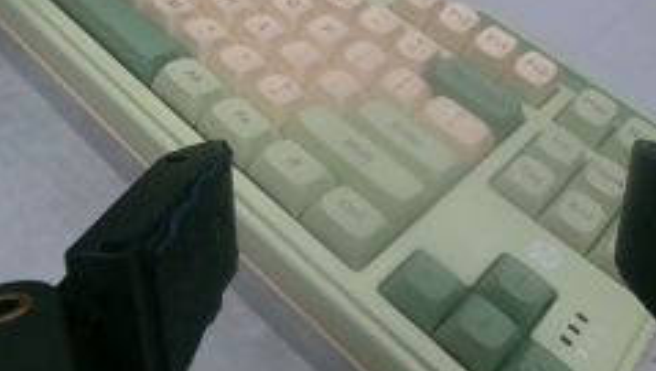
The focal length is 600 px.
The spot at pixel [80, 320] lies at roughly 0.072 m from the camera.
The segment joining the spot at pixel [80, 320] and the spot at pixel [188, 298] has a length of 0.014 m.
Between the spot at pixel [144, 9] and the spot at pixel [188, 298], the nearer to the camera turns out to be the spot at pixel [188, 298].
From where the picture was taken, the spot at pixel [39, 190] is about 0.193 m away.
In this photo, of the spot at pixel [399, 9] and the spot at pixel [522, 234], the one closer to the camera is the spot at pixel [522, 234].
